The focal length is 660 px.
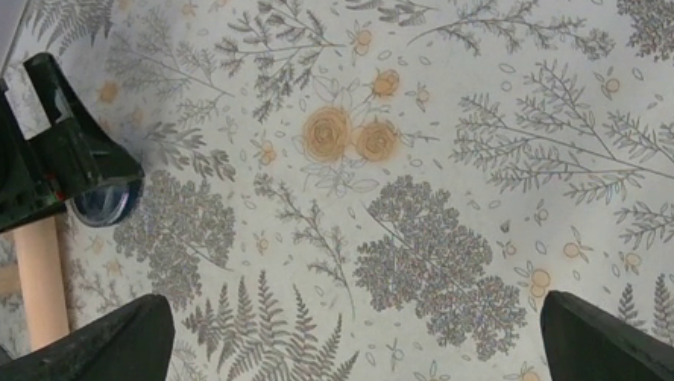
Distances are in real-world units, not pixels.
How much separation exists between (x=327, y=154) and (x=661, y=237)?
0.729 ft

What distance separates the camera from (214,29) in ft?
1.746

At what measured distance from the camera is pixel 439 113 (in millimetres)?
425

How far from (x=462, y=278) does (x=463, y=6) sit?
0.568 feet

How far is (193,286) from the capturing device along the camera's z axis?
0.516 m

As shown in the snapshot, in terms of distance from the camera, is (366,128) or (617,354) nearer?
(617,354)

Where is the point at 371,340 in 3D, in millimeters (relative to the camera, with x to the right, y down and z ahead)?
(23, 100, 432)

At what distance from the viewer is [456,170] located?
415 mm

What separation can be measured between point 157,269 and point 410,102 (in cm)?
25.2

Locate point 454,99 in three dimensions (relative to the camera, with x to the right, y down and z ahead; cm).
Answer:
(7.5, -5.8, 42.0)

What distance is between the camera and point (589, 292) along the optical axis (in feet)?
1.197

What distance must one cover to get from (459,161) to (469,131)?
0.79 inches

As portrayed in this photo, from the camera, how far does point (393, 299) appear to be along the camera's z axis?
42.7 centimetres

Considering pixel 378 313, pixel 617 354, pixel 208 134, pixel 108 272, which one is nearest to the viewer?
pixel 617 354

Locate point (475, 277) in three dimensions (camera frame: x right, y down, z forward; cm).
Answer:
(8.6, 5.4, 40.0)

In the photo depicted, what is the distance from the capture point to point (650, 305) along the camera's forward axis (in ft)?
1.141

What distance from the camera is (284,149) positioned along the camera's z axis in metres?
0.485

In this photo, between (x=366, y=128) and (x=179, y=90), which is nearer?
(x=366, y=128)

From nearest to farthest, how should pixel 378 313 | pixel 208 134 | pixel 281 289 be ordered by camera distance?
1. pixel 378 313
2. pixel 281 289
3. pixel 208 134

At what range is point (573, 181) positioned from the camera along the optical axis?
37.7 centimetres

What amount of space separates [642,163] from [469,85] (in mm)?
115

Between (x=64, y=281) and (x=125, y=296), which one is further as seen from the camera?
(x=64, y=281)

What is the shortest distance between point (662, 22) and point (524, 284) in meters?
0.166
